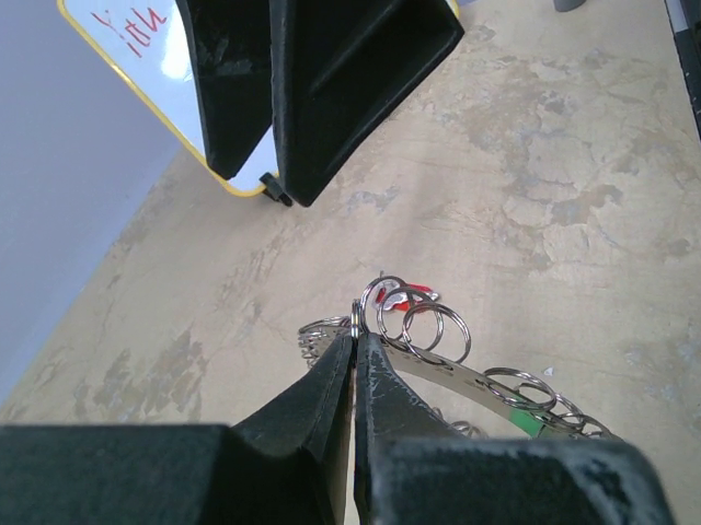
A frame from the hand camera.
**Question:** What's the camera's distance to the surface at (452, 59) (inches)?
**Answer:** 21.0 in

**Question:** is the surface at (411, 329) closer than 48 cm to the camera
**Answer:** Yes

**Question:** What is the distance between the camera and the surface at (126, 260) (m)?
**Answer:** 0.632 m

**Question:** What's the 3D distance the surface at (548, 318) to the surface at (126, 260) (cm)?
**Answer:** 54.4 cm

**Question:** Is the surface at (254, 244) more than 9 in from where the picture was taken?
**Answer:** Yes

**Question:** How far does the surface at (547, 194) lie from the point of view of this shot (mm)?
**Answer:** 339 mm

